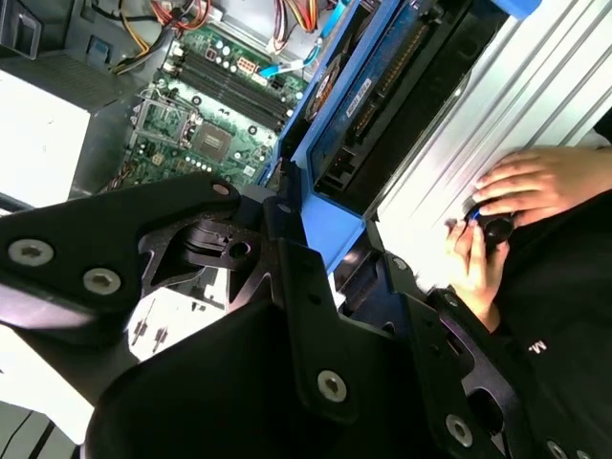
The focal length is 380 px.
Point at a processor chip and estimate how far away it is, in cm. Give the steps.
Pixel: (211, 141)
Endpoints: (196, 134), (227, 149)
Span in pixels = √((227 - 196)² + (149 - 134)²) = 34 px
Physical span ≈ 4.2 cm
Distance = focal length × physical span / span in pixels = 380 × 4.2 / 34 = 46.9 cm
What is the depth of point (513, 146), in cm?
51.2
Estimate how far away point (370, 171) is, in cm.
13.9
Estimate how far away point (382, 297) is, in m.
0.113
